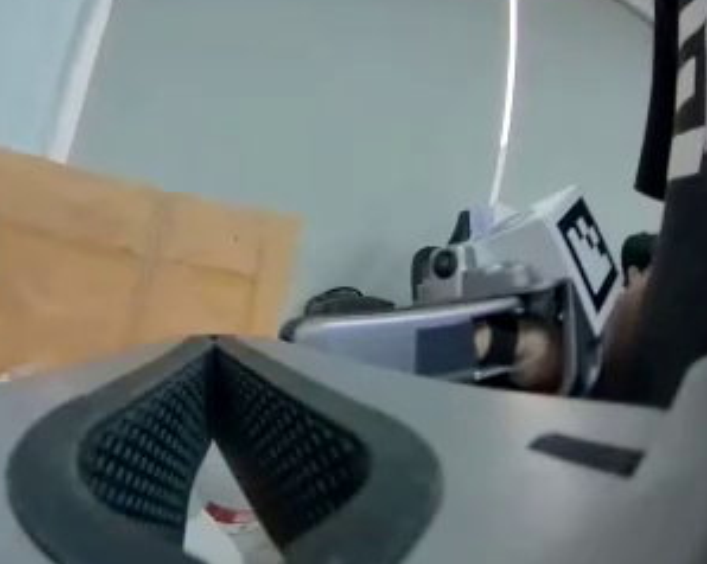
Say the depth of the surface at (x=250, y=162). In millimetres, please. 1193
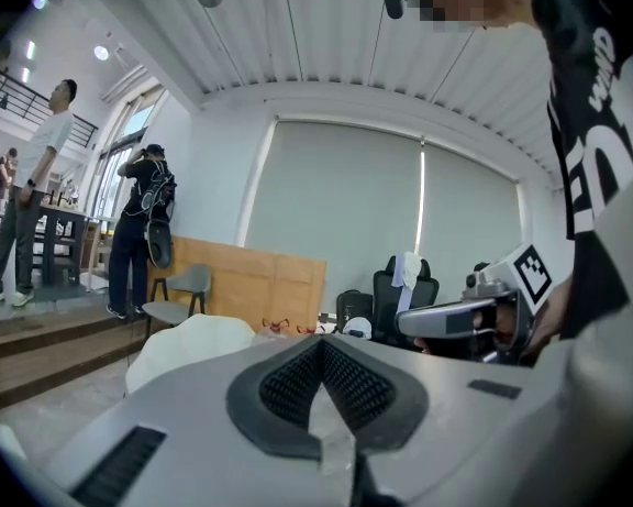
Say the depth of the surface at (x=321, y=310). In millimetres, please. 1559
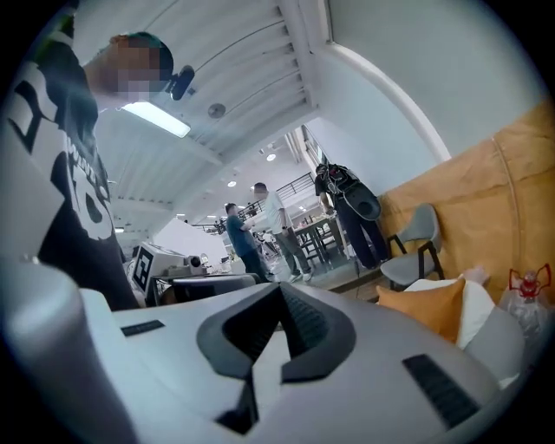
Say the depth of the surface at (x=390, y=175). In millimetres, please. 1070
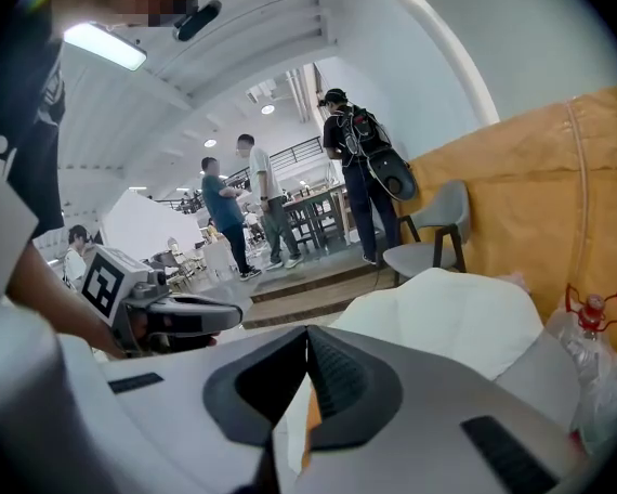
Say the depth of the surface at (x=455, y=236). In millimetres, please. 597
